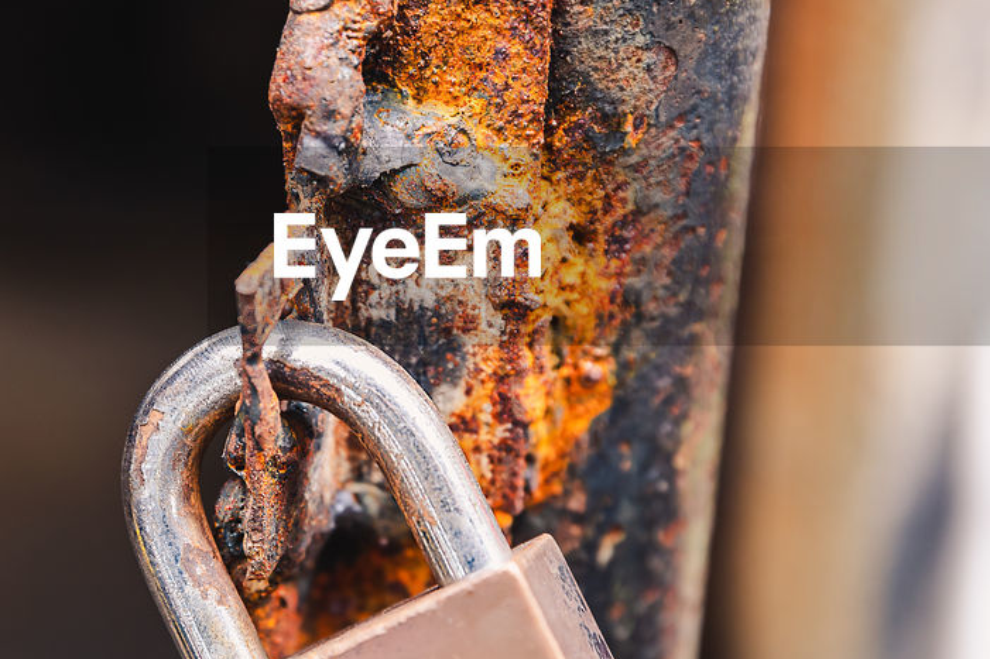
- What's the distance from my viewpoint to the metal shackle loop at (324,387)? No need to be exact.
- 7 inches
